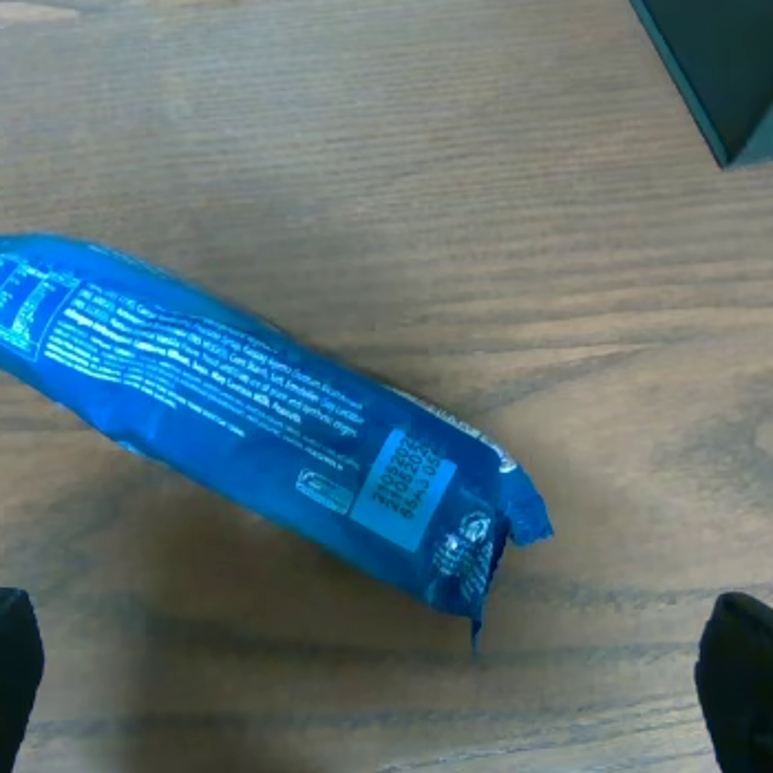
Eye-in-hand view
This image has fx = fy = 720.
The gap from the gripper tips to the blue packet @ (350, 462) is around 71 millimetres.
